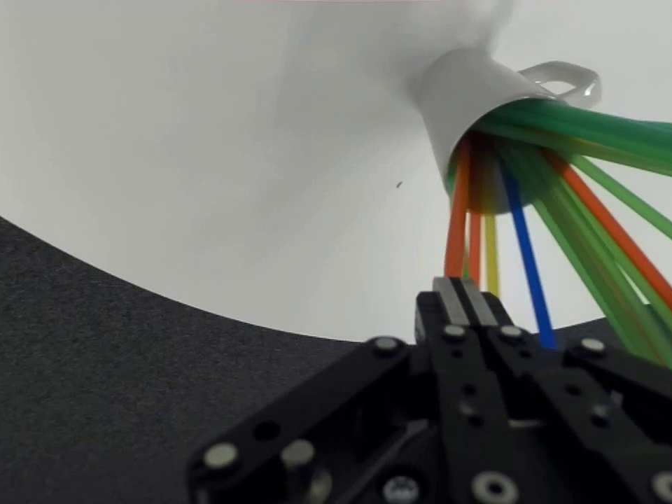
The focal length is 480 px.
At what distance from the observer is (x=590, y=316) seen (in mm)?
614

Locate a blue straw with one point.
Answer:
[530, 269]

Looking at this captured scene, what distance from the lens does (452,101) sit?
0.301 m

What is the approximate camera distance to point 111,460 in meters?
2.104

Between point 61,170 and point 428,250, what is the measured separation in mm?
328

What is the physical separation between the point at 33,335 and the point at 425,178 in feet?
5.042

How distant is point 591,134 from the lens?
0.795 feet

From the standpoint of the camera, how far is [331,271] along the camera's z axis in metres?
0.486

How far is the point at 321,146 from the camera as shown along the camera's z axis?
38.9cm

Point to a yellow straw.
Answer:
(492, 252)

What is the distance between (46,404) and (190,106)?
181.5 cm

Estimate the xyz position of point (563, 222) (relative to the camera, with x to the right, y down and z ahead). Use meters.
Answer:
(0.142, -0.018, 0.291)

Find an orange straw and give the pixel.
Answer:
[456,223]

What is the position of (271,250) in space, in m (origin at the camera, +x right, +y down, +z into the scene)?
(-0.060, -0.001, 0.455)

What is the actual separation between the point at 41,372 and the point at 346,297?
1.546m

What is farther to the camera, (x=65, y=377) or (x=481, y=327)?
(x=65, y=377)

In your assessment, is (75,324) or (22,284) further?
(75,324)

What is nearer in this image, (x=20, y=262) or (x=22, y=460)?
(x=20, y=262)

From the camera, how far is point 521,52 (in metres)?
0.358

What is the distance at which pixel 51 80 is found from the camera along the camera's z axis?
1.070ft

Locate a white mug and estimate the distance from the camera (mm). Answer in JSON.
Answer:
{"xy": [462, 88], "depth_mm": 300}
